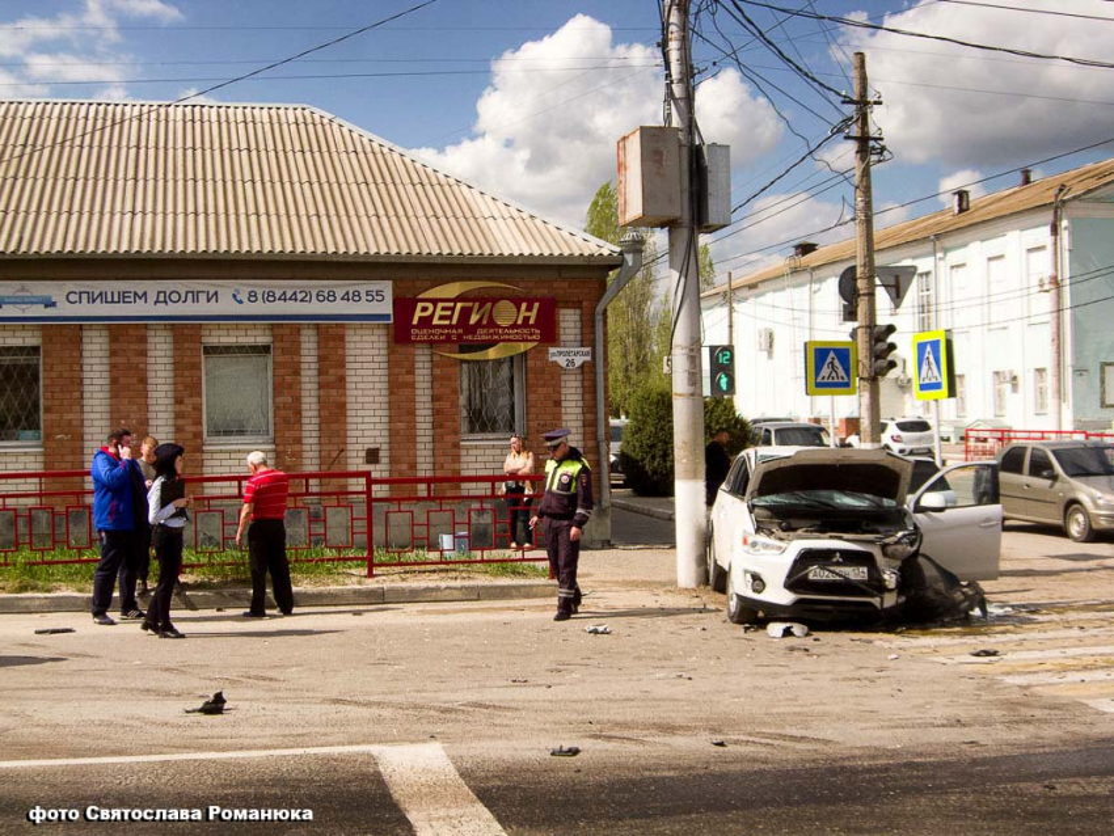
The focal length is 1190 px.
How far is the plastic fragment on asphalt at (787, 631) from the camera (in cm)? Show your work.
Opposite edges: (766, 630), (808, 630)
True size ≈ 36.9 cm
Apparent size = 808 - 766 = 42 px
Depth = focal length * true size / apparent size = 1190 * 36.9 / 42 = 1045.5 cm
